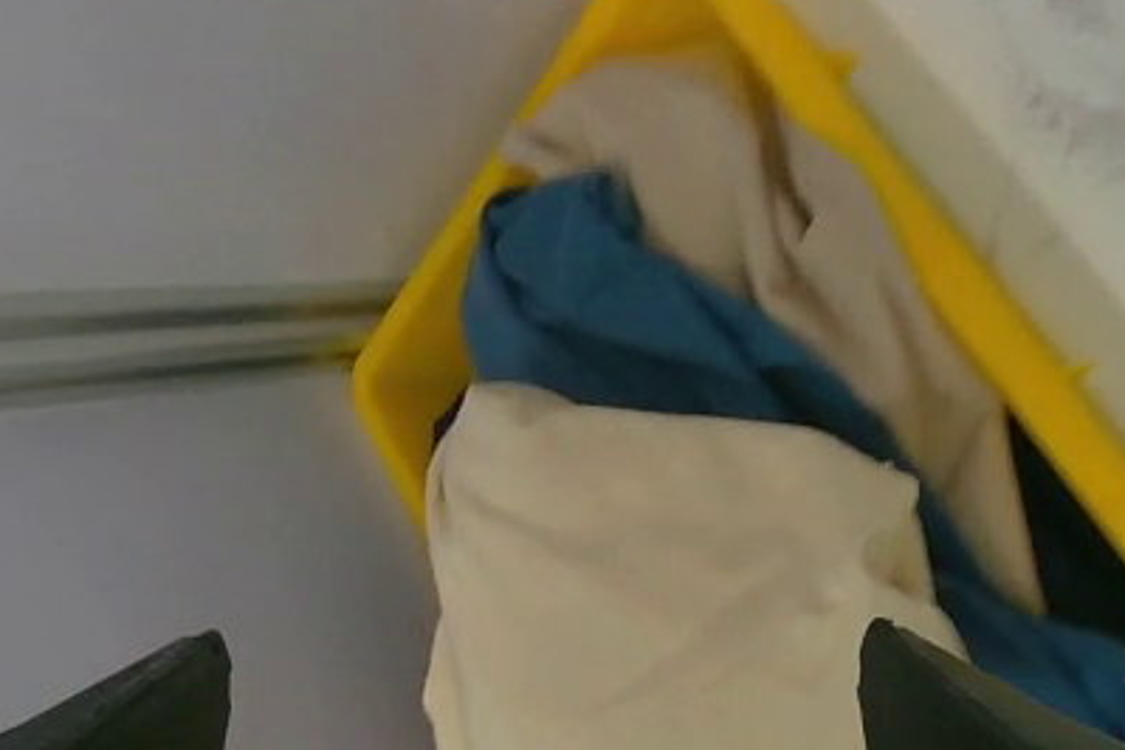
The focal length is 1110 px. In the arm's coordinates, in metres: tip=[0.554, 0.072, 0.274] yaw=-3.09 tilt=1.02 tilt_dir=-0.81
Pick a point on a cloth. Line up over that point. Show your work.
Cloth: at (664, 585)
Going straight down, the gripper lands at: (1090, 484)
Offset right in the picture: about -0.074 m
Offset up in the picture: about -0.026 m
Picture right, in the arm's axes = (cos(yaw), sin(yaw)) = (cos(-3.09), sin(-3.09)) = (-0.999, -0.052)
Picture up, in the arm's axes = (-sin(yaw), cos(yaw)) = (0.052, -0.999)
Move = offset right * picture right + offset up * picture up = -0.074 * (-0.999, -0.052) + (-0.026) * (0.052, -0.999) = (0.073, 0.030) m
New position = tip + move = (0.554, 0.072) + (0.073, 0.030) = (0.627, 0.102) m
Distance to move = sqrt(0.073^2 + 0.030^2) = 0.079 m
Lined up to begin with (within 0.02 m)? 0.079 >= 0.02, so no
